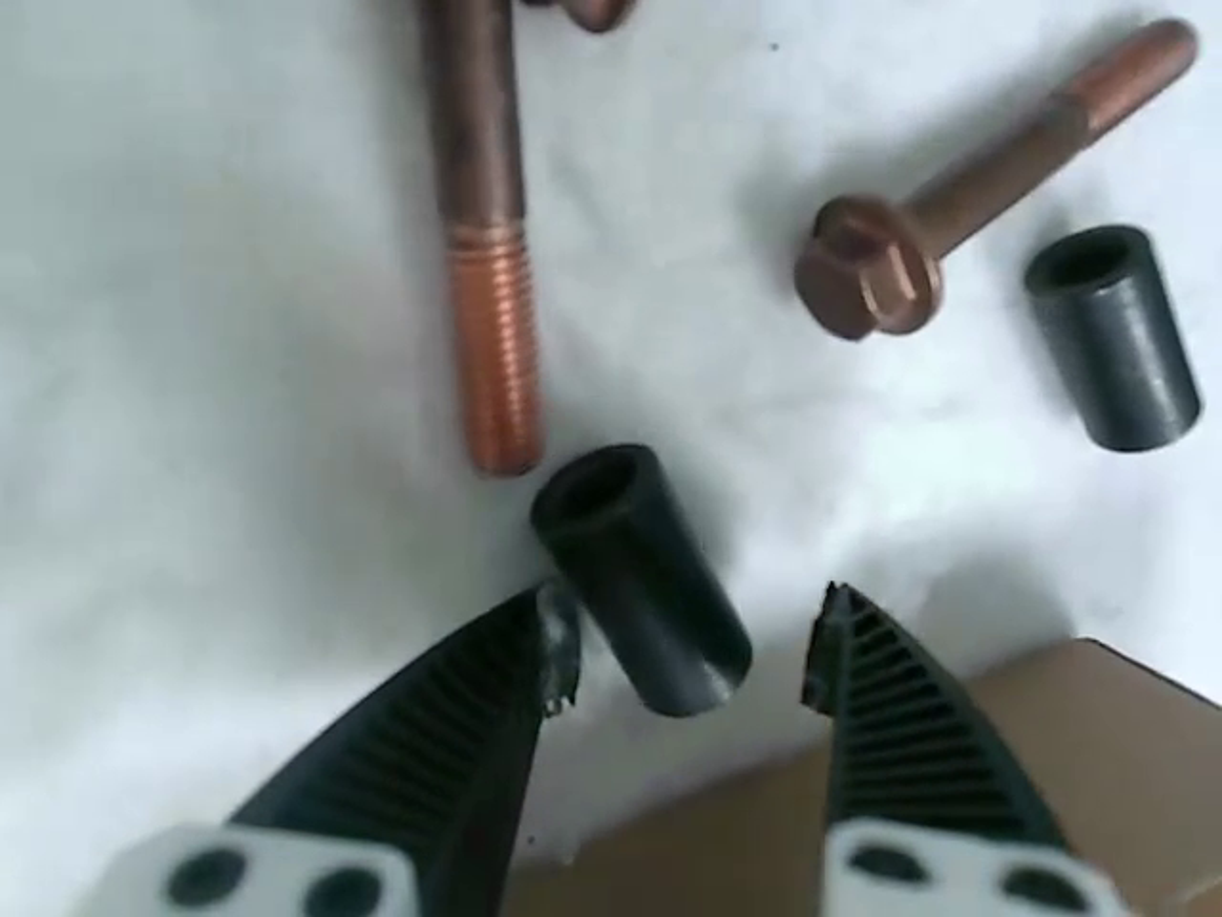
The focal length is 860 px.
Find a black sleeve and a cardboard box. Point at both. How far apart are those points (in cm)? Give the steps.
Black sleeve: at (642, 574), depth: about 11.1 cm
Cardboard box: at (1070, 726), depth: about 14.6 cm
Offset across the image: about 7.9 cm
Depth offset = 14.6 - 11.1 = 3.5 cm
Total distance = sqrt(offset across the image^2 + depth offset^2) = sqrt(7.9^2 + 3.5^2) = 8.6 cm
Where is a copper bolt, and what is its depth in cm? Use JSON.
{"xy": [476, 247], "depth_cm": 9.7}
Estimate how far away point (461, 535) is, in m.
0.116
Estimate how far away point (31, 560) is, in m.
0.093
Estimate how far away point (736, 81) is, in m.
0.112
